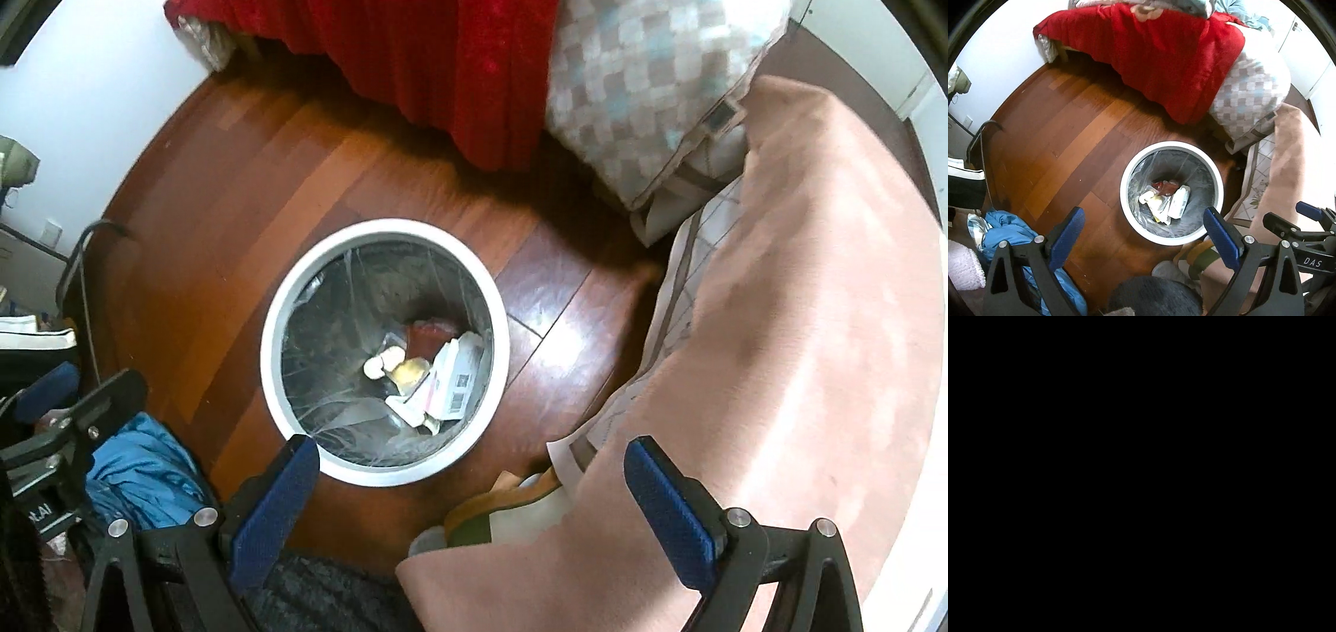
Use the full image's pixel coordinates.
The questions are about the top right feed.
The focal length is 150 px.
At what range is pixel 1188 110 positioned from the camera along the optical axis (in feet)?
1.806

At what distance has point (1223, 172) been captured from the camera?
633mm

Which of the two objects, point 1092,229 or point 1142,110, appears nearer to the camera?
point 1092,229

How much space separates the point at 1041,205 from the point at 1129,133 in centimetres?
55.6

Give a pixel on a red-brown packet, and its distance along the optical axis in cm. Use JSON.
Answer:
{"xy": [1166, 194], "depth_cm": 50.6}

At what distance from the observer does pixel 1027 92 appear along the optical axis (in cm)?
82.8

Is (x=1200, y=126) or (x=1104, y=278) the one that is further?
(x=1200, y=126)

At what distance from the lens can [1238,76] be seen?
34.1 cm

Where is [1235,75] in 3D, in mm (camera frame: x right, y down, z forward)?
(298, -288, 342)

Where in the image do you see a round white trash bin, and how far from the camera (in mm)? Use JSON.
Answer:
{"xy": [1128, 169], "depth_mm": 347}

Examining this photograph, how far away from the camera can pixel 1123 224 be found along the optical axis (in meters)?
0.554

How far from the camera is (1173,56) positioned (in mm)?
411

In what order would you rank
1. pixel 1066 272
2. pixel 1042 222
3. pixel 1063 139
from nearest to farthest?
pixel 1066 272 < pixel 1042 222 < pixel 1063 139

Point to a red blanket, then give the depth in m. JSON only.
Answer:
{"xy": [1153, 60], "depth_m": 0.465}

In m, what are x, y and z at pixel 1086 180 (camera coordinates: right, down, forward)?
(-0.245, 0.071, 0.611)

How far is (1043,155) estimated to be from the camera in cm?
64.7

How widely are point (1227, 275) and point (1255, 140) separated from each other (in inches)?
20.87

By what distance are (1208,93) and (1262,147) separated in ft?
0.914

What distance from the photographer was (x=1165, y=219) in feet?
1.564

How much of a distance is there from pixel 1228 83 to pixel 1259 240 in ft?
1.530

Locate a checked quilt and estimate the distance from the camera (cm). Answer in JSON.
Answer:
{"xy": [1251, 97], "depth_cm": 34.4}
